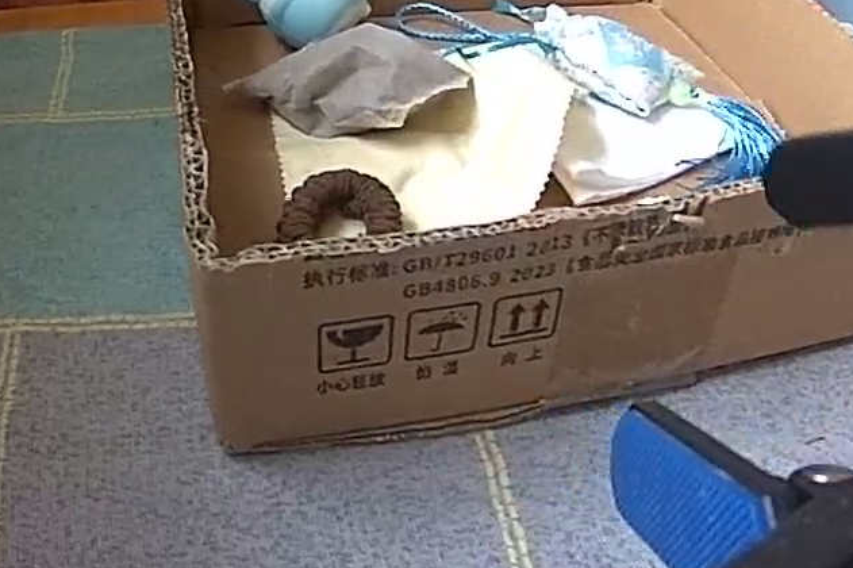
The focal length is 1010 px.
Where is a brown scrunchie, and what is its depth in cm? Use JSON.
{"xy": [341, 207], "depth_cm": 34.4}
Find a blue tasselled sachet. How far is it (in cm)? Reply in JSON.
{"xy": [629, 69], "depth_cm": 38.3}
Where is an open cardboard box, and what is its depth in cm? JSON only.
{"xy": [514, 333], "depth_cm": 27.5}
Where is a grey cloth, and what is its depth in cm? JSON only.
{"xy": [365, 83], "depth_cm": 37.9}
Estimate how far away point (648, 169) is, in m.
0.363
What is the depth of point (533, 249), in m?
0.256
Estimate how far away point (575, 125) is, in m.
0.383
